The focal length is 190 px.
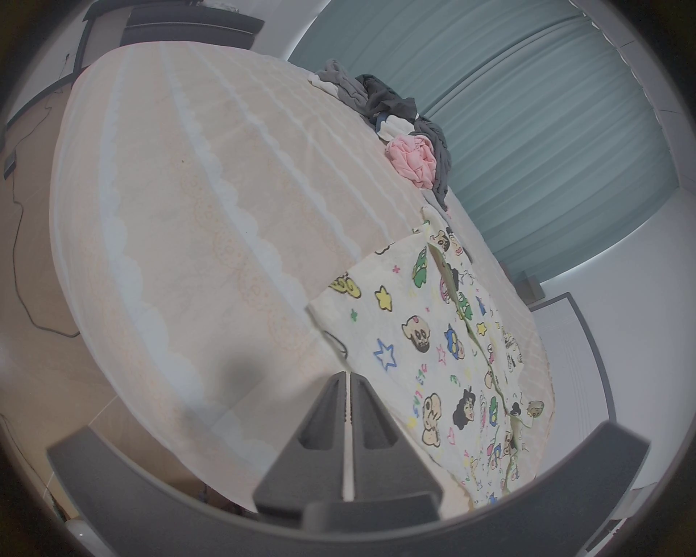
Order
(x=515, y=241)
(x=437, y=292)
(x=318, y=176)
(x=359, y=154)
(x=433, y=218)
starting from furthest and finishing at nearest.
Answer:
(x=515, y=241), (x=433, y=218), (x=359, y=154), (x=437, y=292), (x=318, y=176)

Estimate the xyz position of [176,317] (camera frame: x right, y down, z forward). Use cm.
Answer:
(-8.5, 1.9, 7.2)

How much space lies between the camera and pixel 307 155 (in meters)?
0.193

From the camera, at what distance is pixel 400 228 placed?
0.258 meters

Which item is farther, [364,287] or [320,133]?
[320,133]

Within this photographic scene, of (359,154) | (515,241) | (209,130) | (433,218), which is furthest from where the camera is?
(515,241)

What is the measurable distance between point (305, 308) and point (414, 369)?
11.0 centimetres

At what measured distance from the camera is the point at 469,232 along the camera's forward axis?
28.97 inches

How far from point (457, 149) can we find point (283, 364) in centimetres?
168.1

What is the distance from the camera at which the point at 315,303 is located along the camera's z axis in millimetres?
122

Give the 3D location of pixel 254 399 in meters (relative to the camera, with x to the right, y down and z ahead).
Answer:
(-0.048, 0.062, 0.080)

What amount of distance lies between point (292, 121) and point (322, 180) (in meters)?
0.126

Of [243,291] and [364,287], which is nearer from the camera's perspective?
[243,291]

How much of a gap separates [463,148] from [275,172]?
5.196 feet

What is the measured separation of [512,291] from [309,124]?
1209 millimetres

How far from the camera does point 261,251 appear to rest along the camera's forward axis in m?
0.114

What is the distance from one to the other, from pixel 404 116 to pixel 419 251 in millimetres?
492

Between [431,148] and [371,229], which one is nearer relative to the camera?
[371,229]

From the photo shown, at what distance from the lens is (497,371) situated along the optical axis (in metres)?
0.271

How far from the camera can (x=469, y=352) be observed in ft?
0.788

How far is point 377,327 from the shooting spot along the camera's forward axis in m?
0.143

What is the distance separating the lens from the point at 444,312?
23.4 cm

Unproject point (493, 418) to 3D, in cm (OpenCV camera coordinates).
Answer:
(25.1, 24.1, 22.1)
